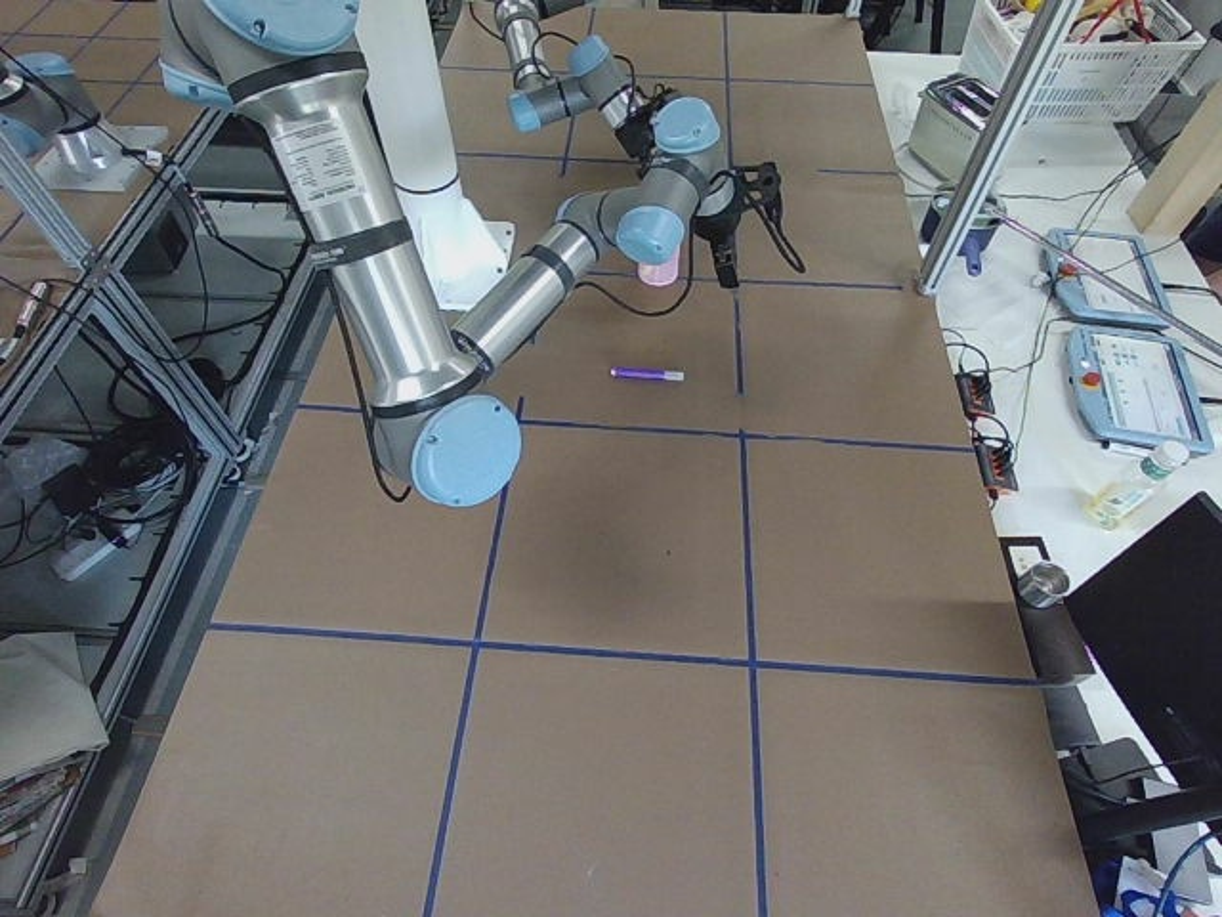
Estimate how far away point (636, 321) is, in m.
1.40
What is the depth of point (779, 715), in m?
0.97
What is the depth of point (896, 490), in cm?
117.6
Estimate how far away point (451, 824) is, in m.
0.89
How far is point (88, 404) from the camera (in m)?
2.19
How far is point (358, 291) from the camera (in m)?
0.65
